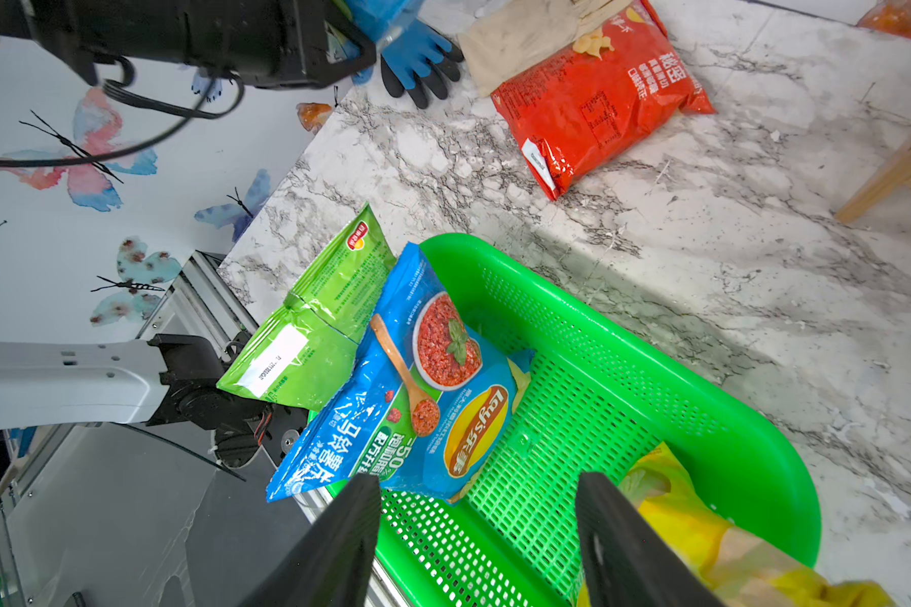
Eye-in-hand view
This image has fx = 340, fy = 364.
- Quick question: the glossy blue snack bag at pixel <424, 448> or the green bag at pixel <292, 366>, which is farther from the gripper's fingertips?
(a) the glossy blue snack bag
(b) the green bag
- (b) the green bag
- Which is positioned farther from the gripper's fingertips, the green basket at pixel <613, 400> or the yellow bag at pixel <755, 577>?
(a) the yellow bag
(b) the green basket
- (b) the green basket
